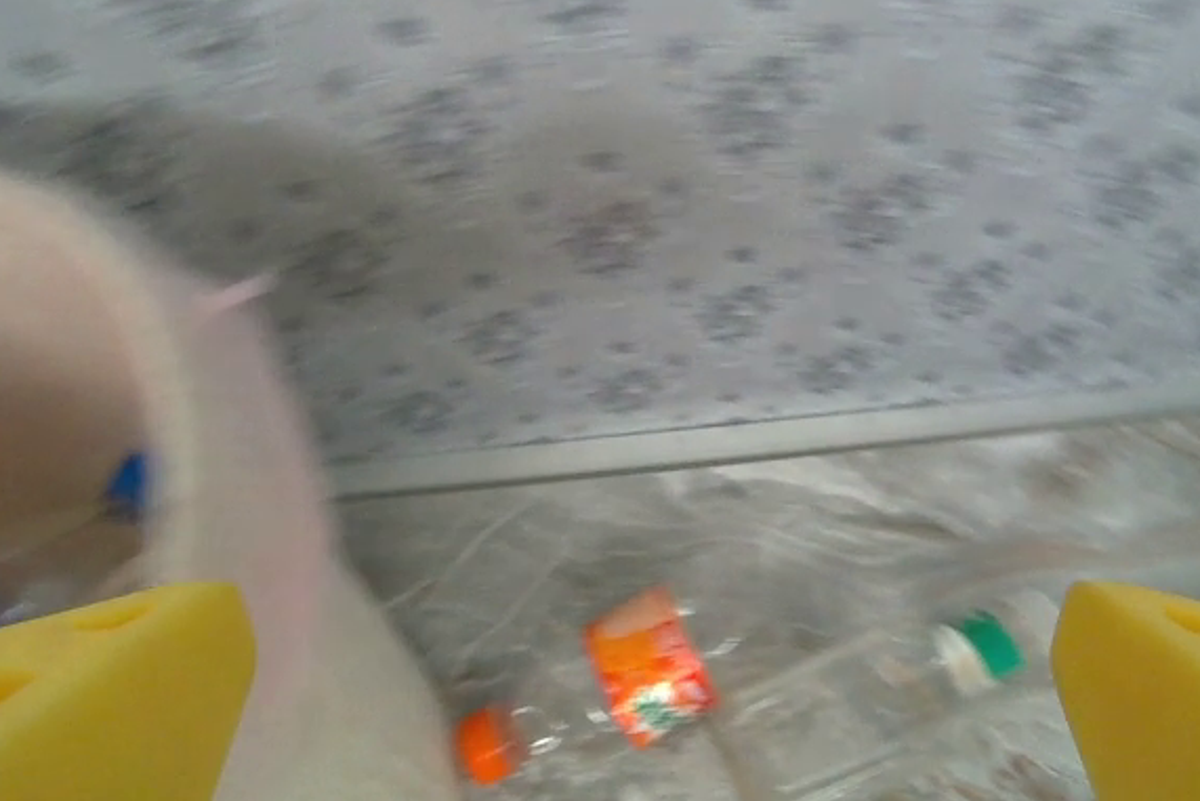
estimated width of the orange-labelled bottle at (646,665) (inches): 2.2
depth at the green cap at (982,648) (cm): 35.9
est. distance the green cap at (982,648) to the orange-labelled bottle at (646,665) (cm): 14.8
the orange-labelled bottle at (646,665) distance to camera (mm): 355
